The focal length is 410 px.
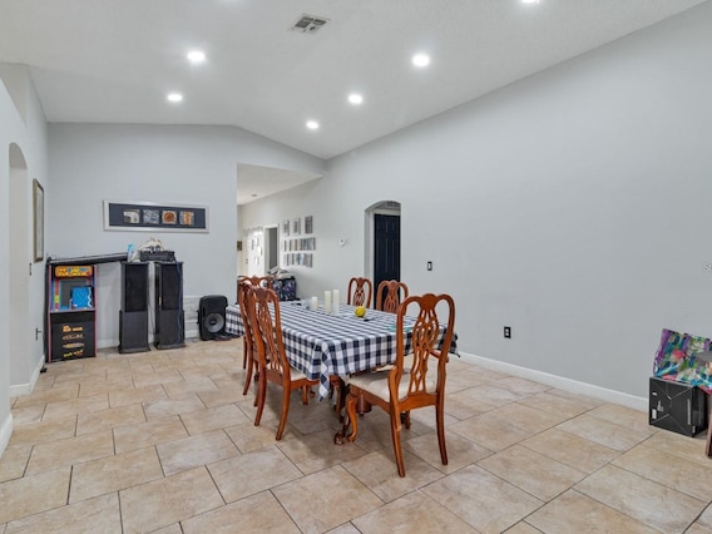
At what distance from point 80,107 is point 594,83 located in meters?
5.19

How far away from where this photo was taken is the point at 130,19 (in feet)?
10.0

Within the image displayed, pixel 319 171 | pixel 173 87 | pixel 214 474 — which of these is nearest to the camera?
pixel 214 474

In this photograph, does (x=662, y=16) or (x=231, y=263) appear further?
(x=231, y=263)

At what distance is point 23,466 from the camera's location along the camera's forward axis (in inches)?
88.5

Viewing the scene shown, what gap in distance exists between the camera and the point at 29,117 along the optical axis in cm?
360

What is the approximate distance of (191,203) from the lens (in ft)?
18.8

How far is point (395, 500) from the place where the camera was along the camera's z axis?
198 cm

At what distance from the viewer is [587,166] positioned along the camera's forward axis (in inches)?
137

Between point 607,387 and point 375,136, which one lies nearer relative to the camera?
point 607,387

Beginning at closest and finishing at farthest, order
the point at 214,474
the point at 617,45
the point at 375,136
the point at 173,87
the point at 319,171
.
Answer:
the point at 214,474 → the point at 617,45 → the point at 173,87 → the point at 375,136 → the point at 319,171

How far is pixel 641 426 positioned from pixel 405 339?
5.97ft

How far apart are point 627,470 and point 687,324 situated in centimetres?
129

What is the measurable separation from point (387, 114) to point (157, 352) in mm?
3993

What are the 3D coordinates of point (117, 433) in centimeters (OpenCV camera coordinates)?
(-158, 110, 271)

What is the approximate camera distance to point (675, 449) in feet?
8.38

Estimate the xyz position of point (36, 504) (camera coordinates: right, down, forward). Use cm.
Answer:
(-150, 112, 192)

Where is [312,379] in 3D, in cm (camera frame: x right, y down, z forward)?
(-24, 62, 229)

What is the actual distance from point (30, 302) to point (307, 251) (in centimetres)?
444

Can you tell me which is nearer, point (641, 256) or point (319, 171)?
point (641, 256)

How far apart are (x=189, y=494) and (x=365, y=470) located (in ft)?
2.95

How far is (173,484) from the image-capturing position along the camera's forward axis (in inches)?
82.7

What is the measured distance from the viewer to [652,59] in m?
3.08
